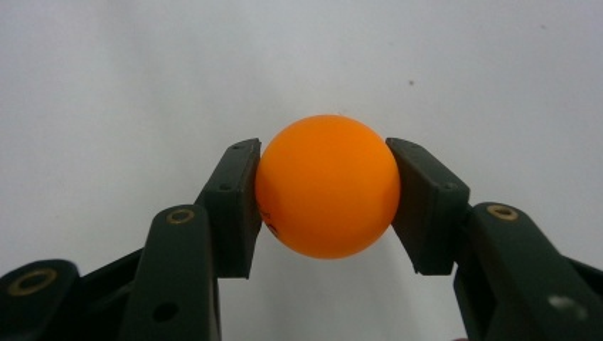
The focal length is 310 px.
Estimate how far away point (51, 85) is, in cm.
17.5
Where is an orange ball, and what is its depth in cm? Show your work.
Position in the image: (327, 178)
Endpoints: (278, 236), (377, 136)
Size in the image = √((377 - 278)² + (236 - 136)²) = 141 px
Actual size ≈ 4.1 cm
Depth = focal length · actual size / size in the image = 310 · 4.1 / 141 = 9.0 cm
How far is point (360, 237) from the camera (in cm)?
8.6
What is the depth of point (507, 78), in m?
0.15
